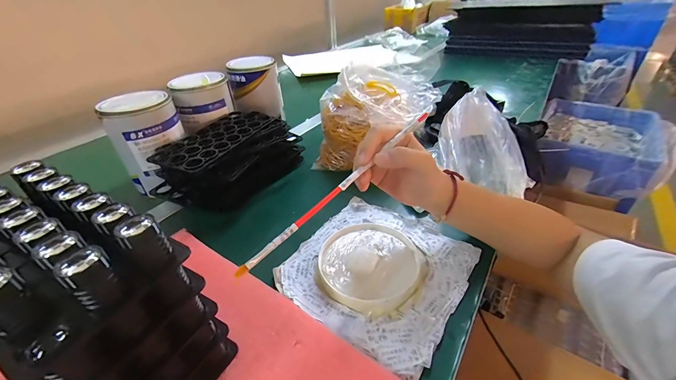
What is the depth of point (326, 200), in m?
0.278
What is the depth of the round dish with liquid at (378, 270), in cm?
36.1
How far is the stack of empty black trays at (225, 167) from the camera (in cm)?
51.0
